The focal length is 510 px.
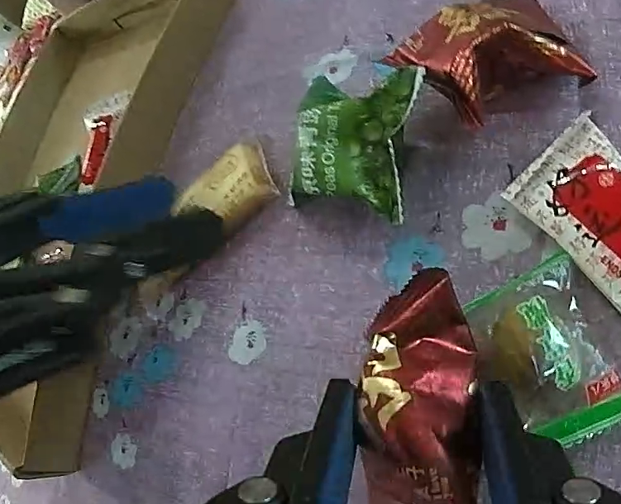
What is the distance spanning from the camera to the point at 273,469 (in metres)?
0.09

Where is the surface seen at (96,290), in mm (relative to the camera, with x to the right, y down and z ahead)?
(-64, 11, 141)

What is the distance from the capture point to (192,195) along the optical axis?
22.6cm

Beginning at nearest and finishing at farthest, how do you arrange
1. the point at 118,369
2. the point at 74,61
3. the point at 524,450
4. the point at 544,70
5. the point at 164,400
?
the point at 524,450
the point at 544,70
the point at 164,400
the point at 118,369
the point at 74,61

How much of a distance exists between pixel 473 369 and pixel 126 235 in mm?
120

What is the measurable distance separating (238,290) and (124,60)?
0.778 ft

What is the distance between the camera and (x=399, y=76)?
0.516 feet

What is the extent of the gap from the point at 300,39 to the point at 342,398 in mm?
186

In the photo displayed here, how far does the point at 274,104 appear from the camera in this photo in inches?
9.06

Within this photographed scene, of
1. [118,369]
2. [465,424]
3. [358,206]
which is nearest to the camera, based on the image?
[465,424]

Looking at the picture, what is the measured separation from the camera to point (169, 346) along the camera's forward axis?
22.0 cm

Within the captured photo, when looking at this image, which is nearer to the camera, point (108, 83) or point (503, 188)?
point (503, 188)

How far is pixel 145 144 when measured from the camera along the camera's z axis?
0.848 ft

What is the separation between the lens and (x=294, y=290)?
7.40 inches

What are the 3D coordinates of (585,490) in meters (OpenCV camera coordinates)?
(0.044, 0.040, 0.069)

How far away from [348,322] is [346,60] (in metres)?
0.12

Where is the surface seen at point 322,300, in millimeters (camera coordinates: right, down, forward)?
(4, 17, 179)

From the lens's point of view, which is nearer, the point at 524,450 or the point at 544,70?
the point at 524,450

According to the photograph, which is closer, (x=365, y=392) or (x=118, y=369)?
(x=365, y=392)

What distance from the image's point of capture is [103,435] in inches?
9.11

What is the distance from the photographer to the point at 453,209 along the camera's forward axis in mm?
160

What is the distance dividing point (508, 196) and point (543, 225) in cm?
1.4
